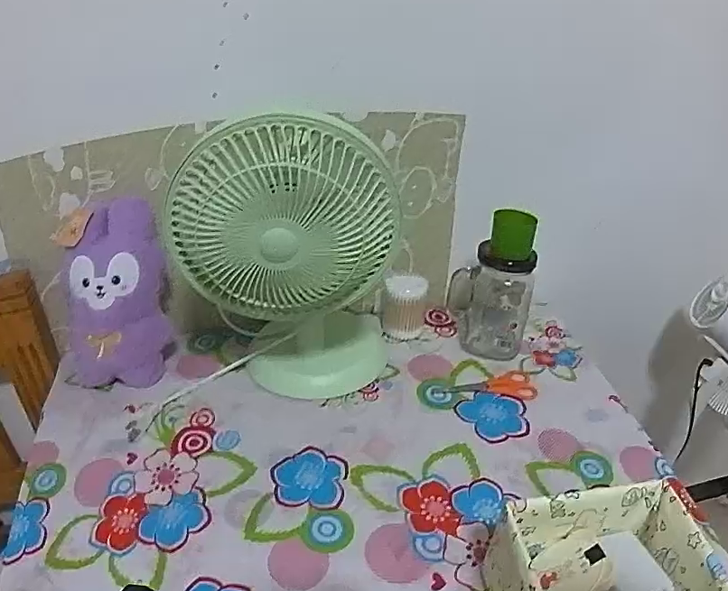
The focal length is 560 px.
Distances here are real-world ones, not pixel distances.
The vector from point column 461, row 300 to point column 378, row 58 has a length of 35.2 cm.
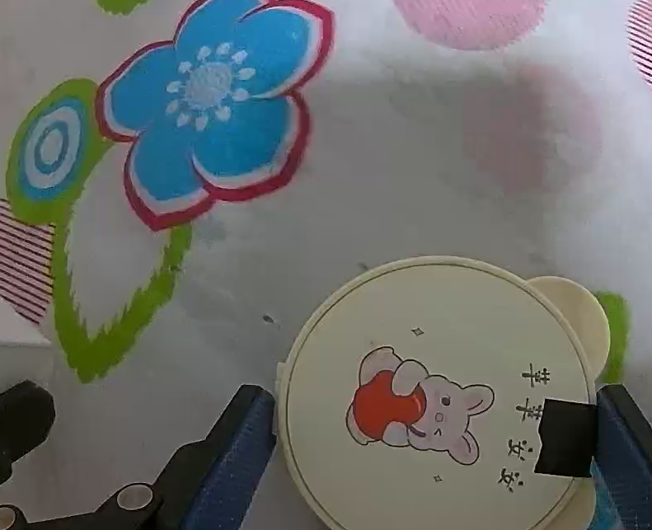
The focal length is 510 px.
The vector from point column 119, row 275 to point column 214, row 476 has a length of 8.1 cm.
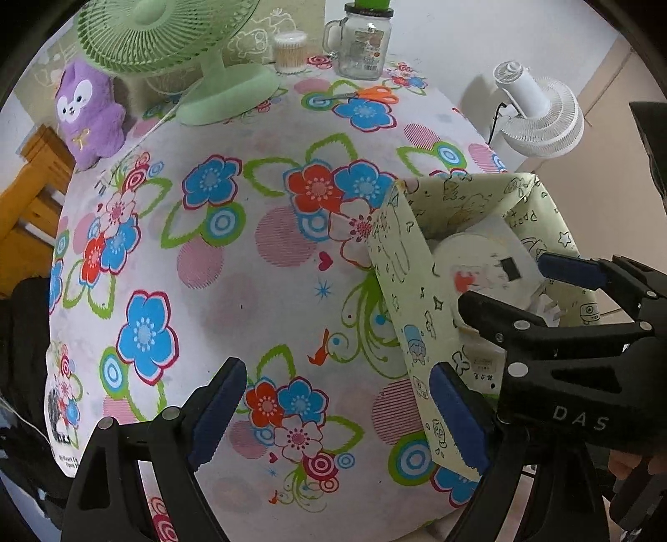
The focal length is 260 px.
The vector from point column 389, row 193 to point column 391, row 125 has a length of 21.1 cm.
